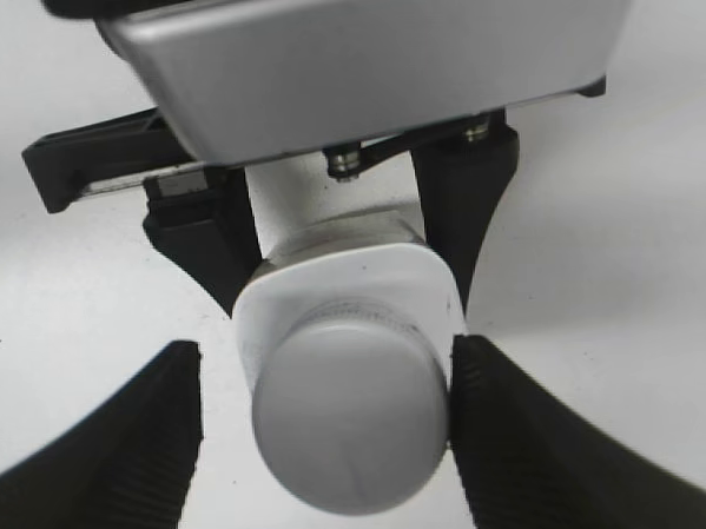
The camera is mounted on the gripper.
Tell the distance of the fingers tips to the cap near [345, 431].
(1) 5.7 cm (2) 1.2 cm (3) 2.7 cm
2
